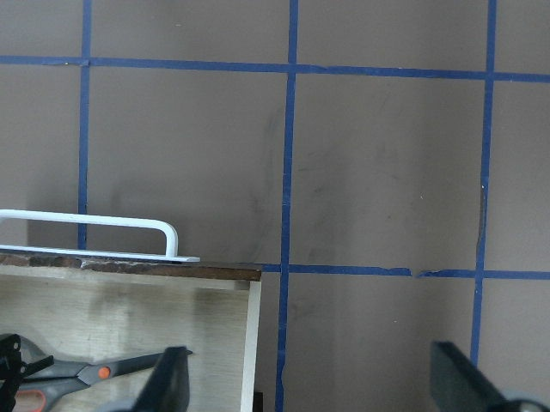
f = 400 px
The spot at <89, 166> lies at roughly 0.474 metres from the camera.
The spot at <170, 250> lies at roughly 0.343 metres from the camera.
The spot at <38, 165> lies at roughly 0.472 metres from the camera.
